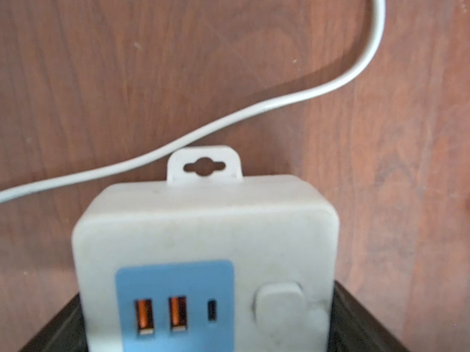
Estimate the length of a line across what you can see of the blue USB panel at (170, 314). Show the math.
Real size ≈ 3.1 cm
Edges: (119, 319), (234, 309)
Apparent size = √((234 - 119)² + (319 - 309)²) = 115 px
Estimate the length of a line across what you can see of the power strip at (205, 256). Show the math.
Real size ≈ 7.0 cm
Edges: (73, 256), (336, 256)
Apparent size = 336 - 73 = 263 px
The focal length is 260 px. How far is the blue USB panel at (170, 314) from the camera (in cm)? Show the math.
Depth = focal length · real size / apparent size = 260 · 3.1 / 115 = 7.0 cm
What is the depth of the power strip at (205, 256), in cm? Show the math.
Depth = focal length · real size / apparent size = 260 · 7.0 / 263 = 6.9 cm
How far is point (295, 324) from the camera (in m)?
0.072
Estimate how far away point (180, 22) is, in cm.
8.7
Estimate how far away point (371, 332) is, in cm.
6.7
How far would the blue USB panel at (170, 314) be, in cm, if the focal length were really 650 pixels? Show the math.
Depth = focal length · real size / apparent size = 650 · 3.1 / 115 = 17.5 cm
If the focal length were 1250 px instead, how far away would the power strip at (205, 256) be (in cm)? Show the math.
Depth = focal length · real size / apparent size = 1250 · 7.0 / 263 = 33.3 cm
